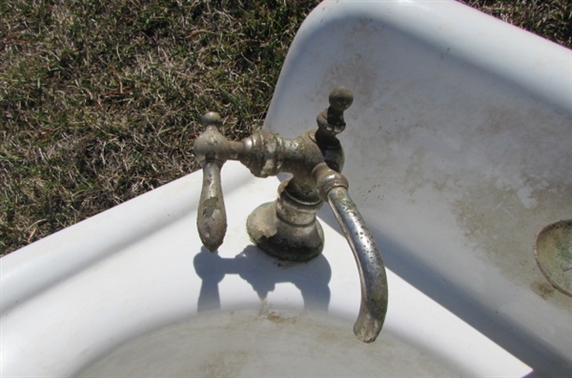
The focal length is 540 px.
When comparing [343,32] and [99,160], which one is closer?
[343,32]

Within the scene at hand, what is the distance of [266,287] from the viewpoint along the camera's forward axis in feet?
1.73

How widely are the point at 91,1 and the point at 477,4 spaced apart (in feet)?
2.91

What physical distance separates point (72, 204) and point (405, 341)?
2.42 ft

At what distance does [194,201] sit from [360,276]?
0.78 ft

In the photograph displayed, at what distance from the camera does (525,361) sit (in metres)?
0.56

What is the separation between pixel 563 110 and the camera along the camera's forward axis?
0.48 m

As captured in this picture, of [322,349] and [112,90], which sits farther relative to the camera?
[112,90]

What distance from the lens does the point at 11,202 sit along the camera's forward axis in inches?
40.9

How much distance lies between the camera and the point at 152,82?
115cm

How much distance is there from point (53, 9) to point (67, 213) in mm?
542

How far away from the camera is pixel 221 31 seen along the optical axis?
1207 millimetres

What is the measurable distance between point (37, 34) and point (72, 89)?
0.20 m

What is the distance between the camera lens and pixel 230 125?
3.66ft

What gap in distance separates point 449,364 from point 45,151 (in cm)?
88

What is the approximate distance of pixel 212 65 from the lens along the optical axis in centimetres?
118

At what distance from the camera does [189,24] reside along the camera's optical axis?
3.98 feet

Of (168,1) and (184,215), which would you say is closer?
(184,215)

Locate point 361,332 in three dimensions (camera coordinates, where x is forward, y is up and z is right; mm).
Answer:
(375, -100, 52)

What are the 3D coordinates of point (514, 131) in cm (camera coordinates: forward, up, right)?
(50, 5, 21)

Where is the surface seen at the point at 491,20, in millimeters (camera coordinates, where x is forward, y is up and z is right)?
(521, 162, 198)
